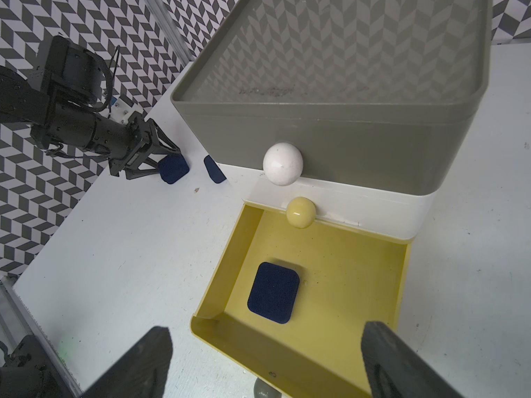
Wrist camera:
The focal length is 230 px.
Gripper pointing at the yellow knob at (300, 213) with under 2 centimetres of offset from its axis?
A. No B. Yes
A
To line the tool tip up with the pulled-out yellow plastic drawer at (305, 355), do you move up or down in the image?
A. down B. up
A
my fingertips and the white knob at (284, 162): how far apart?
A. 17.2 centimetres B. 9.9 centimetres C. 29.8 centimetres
B
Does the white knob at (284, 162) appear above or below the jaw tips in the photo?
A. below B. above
B
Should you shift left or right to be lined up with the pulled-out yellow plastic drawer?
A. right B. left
A
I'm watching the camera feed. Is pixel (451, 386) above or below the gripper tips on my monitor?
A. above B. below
B
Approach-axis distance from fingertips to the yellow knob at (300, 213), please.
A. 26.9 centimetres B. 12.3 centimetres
B
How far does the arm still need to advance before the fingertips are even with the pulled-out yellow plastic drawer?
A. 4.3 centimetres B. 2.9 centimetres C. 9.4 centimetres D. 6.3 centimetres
C
